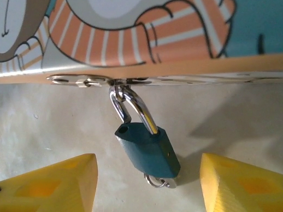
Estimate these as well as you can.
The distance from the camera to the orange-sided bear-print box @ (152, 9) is 0.040 m.
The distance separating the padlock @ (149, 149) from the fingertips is 0.016 m.
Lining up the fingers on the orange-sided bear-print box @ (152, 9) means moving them 0.000 m to the right and 0.067 m up.
